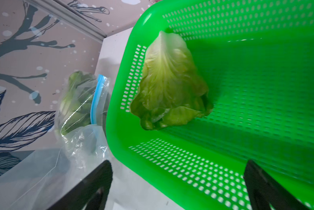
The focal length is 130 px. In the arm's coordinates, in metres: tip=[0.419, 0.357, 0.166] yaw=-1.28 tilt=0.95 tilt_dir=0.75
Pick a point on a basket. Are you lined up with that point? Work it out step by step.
Basket: pixel (275, 34)
Spot straight below the gripper: (227, 153)
Error right in the image ≈ 0.096 m
Error up in the image ≈ 0.168 m
Image right, in the arm's axes = (cos(yaw), sin(yaw)) = (cos(-1.28), sin(-1.28)) = (0.287, -0.958)
Image up, in the arm's axes = (-sin(yaw), cos(yaw)) = (0.958, 0.287)
Move = error right × image right + error up × image up = 0.096 × (0.287, -0.958) + 0.168 × (0.958, 0.287) = (0.188, -0.044) m
Target = tip + move = (0.419, 0.357) + (0.188, -0.044) = (0.607, 0.313) m
Distance to move = √(0.188² + (-0.044)²) = 0.193 m
Lined up (within 0.02 m)? 0.193 ≥ 0.02, so no
